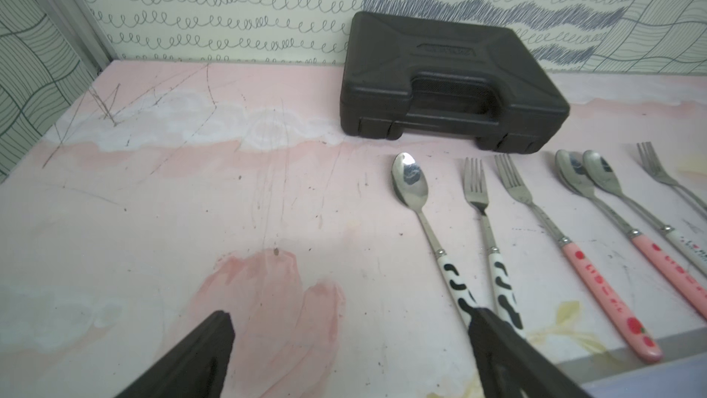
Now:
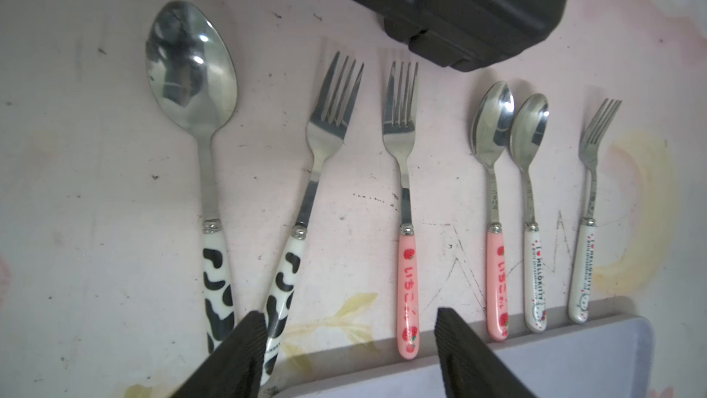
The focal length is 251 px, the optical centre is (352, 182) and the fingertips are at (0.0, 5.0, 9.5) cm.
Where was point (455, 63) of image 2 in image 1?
[527, 147]
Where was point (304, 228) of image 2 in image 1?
[496, 247]
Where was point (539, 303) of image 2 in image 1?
out of view
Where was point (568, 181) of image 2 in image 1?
[666, 197]
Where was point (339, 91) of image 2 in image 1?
[474, 175]
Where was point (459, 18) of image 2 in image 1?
[523, 120]
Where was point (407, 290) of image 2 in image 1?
[601, 284]
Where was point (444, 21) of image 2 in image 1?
[515, 126]
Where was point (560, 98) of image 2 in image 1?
[605, 153]
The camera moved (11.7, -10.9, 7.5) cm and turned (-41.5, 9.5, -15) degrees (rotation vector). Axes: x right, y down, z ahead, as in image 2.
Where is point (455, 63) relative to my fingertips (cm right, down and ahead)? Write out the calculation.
In image 1: (527, 147)
Lens distortion: small
Without the rotation = (527, 147) rotated by (41.5, -9.5, 15) degrees = (551, -17)
Parallax in x = 551 - 455 = 96 px
Pixels from centre = 551 - 352 = 199 px
Depth = (focal length * move right - pixels from centre * move ahead) / parallax = (251 * 11.7 - 199 * 7.5) / 96 = (2936.7 - 1492.5) / 96 = 1444.2 / 96 = 15.0 cm
Right of the camera: about 6.2 cm
Down from the camera: about -6.7 cm
Offset = (right, down, depth) - fingertips = (6.2, -6.7, 15.0) - (0.0, 5.0, 9.5) = (6.2, -11.7, 5.5) cm
Between the fingers? no
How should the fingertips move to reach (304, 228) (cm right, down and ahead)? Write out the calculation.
In image 1: (496, 247)
Lens distortion: small
Without the rotation = (496, 247) rotated by (41.5, -9.5, 15) degrees = (452, 89)
Parallax in x = 452 - 304 = 148 px
Pixels from centre = 452 - 352 = 100 px
Depth = (focal length * move right - pixels from centre * move ahead) / parallax = (251 * 11.7 - 100 * 7.5) / 148 = (2936.7 - 750) / 148 = 2186.7 / 148 = 14.8 cm
Right of the camera: about -2.8 cm
Down from the camera: about 2.5 cm
Offset = (right, down, depth) - fingertips = (-2.8, 2.5, 14.8) - (0.0, 5.0, 9.5) = (-2.8, -2.5, 5.3) cm
Between the fingers? no
